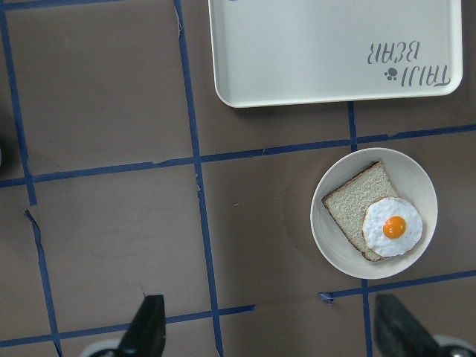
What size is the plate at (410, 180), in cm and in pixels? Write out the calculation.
Actual size ≈ 20.0 cm
Opposite edges: (374, 148), (374, 278)
Apparent size = 278 − 148 = 130 px
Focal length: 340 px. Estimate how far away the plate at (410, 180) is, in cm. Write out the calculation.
Distance = focal length × actual size / apparent size = 340 × 20.0 / 130 = 52.3 cm
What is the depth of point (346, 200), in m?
0.517
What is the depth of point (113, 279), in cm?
51.7
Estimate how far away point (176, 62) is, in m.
0.499
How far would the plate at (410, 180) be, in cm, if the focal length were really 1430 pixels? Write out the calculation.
Distance = focal length × actual size / apparent size = 1430 × 20.0 / 130 = 220.0 cm
